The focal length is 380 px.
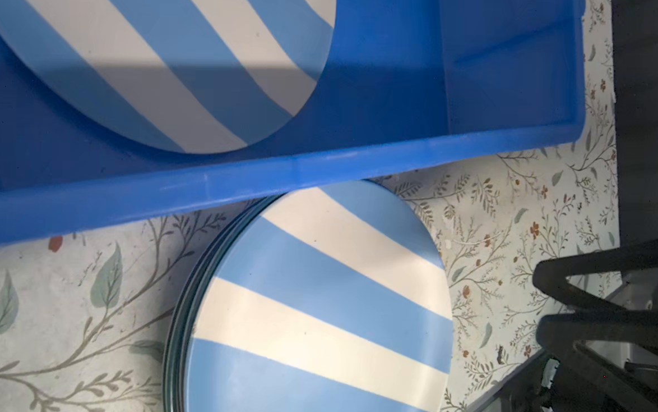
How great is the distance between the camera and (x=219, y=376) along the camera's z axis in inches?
7.13

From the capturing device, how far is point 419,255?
0.284 m

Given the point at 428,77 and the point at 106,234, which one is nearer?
the point at 106,234

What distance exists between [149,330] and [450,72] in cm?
30.3

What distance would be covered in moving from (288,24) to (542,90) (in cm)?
18.6

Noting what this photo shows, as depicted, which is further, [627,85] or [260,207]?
[627,85]

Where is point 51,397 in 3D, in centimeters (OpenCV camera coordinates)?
(-13.4, 8.7, 15.7)

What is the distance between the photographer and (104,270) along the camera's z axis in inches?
6.97

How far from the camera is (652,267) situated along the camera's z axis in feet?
0.723

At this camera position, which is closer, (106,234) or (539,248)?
(106,234)

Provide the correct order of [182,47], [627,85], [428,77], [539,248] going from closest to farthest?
[182,47], [428,77], [539,248], [627,85]

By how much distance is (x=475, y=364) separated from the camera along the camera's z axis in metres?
0.397

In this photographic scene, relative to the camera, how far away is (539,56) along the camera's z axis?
0.303m

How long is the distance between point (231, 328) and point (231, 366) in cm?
2.0

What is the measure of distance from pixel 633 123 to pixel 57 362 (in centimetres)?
79.9

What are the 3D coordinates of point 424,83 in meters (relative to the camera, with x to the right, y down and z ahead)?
(0.074, -0.091, 0.337)

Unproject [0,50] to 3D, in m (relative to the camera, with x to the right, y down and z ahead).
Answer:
(-0.139, -0.062, 0.146)

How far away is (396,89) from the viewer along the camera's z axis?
0.316 meters

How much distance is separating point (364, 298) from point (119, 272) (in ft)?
0.502

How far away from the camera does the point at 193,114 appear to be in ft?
0.639

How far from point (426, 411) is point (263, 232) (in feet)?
0.613

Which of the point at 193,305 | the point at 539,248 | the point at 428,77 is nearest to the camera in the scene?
the point at 193,305

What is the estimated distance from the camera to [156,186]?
0.104 metres
